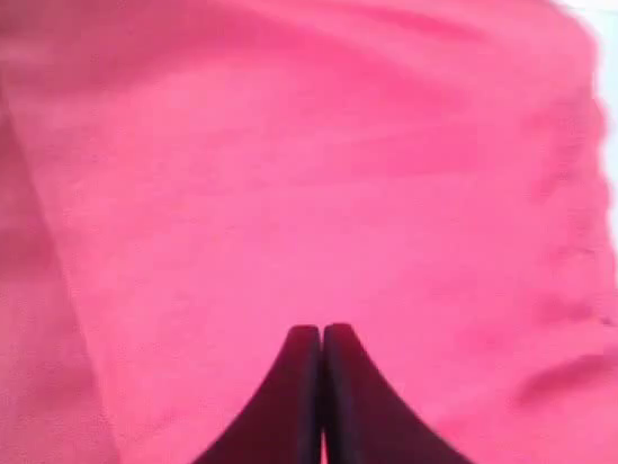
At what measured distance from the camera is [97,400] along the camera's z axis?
0.217 m

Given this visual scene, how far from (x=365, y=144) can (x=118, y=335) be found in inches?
5.15

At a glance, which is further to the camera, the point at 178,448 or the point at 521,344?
the point at 521,344

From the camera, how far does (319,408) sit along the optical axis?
0.097 meters

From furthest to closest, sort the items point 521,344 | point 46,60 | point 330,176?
point 521,344 → point 330,176 → point 46,60

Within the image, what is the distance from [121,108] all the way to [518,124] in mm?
187

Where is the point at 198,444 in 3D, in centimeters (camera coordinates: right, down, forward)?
(-4.4, 8.5, 22.9)

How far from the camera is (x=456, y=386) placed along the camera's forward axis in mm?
264

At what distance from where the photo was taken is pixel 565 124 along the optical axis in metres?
0.283

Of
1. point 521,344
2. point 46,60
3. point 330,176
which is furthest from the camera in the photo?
point 521,344

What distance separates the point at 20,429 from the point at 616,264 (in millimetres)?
284

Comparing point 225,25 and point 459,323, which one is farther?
point 459,323

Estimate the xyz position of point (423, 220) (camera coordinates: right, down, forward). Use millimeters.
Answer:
(54, -6, 258)

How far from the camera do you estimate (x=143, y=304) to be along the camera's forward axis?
0.221 metres

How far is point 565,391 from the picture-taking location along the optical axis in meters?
0.282

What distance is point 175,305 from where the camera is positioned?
8.86 inches

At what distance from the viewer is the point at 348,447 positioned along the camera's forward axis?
0.074 m

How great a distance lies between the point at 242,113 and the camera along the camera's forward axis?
9.14 inches

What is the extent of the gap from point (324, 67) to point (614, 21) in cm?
16.7

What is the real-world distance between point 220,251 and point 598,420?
21.1 centimetres

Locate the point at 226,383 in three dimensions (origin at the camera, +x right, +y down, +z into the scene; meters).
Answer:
(-0.034, 0.062, 0.232)

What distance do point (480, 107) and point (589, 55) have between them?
2.87 inches
